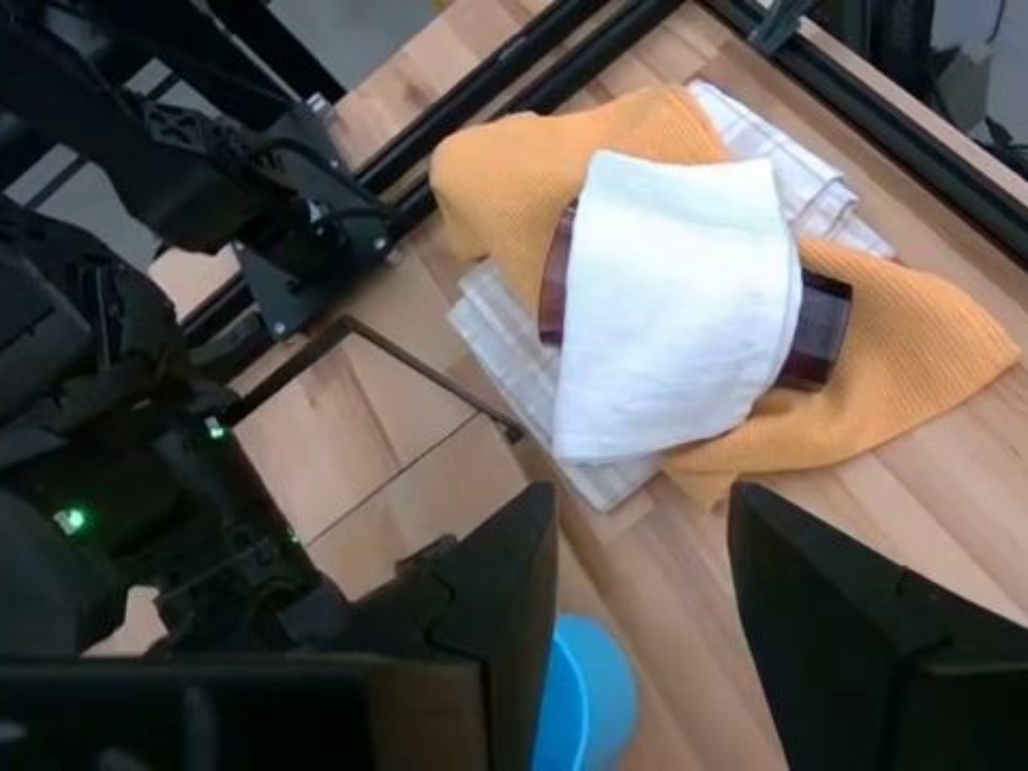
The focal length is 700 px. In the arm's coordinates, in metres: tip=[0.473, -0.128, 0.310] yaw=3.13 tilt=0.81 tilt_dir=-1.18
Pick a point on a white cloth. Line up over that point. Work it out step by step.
White cloth: pixel (682, 285)
Where the gripper would land: (820, 617)
Offset right in the picture ~ -0.042 m
Offset up in the picture ~ 0.156 m
Picture right, in the arm's axes = (cos(yaw), sin(yaw)) = (cos(3.13), sin(3.13)) = (-1.000, 0.012)
Picture up, in the arm's axes = (-sin(yaw), cos(yaw)) = (-0.012, -1.000)
Move = offset right * picture right + offset up * picture up = -0.042 * (-1.000, 0.012) + 0.156 * (-0.012, -1.000) = (0.040, -0.157) m
New position = tip + move = (0.473, -0.128) + (0.040, -0.157) = (0.513, -0.285) m
Length of the move = sqrt(0.040**2 + (-0.157)**2) = 0.162 m
Lined up to begin with (within 0.02 m)? 0.162 >= 0.02, so no
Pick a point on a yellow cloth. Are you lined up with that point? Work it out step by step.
Yellow cloth: pixel (928, 350)
Where the gripper would land: (820, 617)
Offset right in the picture ~ 0.074 m
Offset up in the picture ~ 0.139 m
Picture right, in the arm's axes = (cos(yaw), sin(yaw)) = (cos(3.13), sin(3.13)) = (-1.000, 0.012)
Picture up, in the arm's axes = (-sin(yaw), cos(yaw)) = (-0.012, -1.000)
Move = offset right * picture right + offset up * picture up = 0.074 * (-1.000, 0.012) + 0.139 * (-0.012, -1.000) = (-0.076, -0.138) m
New position = tip + move = (0.473, -0.128) + (-0.076, -0.138) = (0.397, -0.266) m
Length of the move = sqrt((-0.076)**2 + (-0.138)**2) = 0.158 m
Lined up (within 0.02 m)? 0.158 >= 0.02, so no
